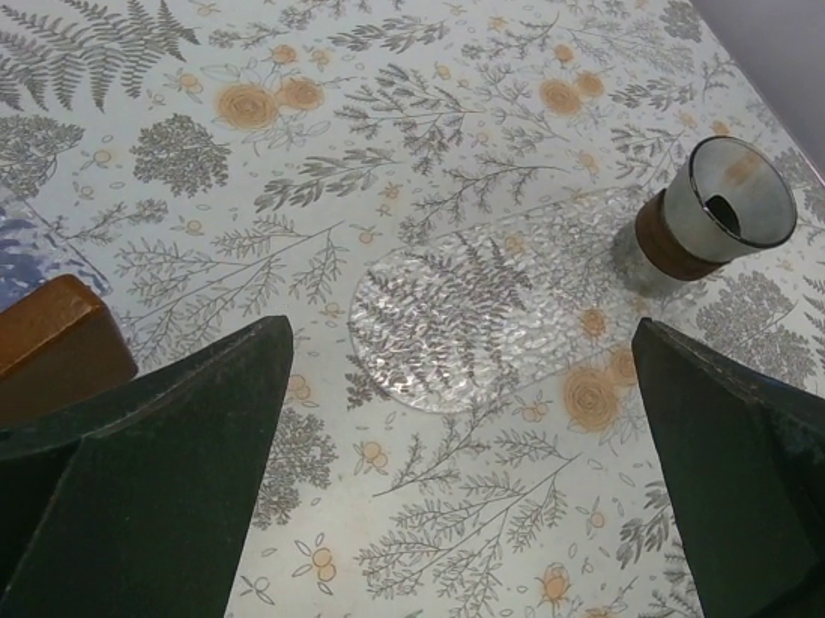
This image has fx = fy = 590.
Estimate the camera's range to the brown block located at <65, 354>.
approx. 19.6 centimeters
Determine the distance from the cup located at <676, 238> to the brown block located at <65, 354>.
approx. 33.7 centimeters
Longest visible extent of the cup located at <676, 238>?
approx. 12.9 centimeters
